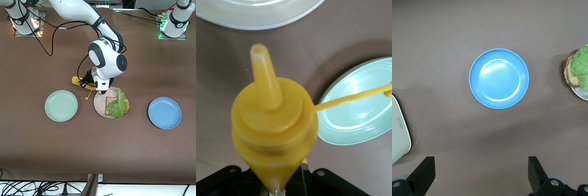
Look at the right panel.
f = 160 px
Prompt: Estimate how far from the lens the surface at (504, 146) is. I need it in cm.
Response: 57.1 cm

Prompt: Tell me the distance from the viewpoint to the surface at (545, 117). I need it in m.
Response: 0.561 m

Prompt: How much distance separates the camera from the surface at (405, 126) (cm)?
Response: 53.4 cm

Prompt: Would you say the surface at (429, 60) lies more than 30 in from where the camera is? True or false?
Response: False

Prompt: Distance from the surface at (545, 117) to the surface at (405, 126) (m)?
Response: 0.487 m

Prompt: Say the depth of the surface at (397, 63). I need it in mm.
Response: 534 mm

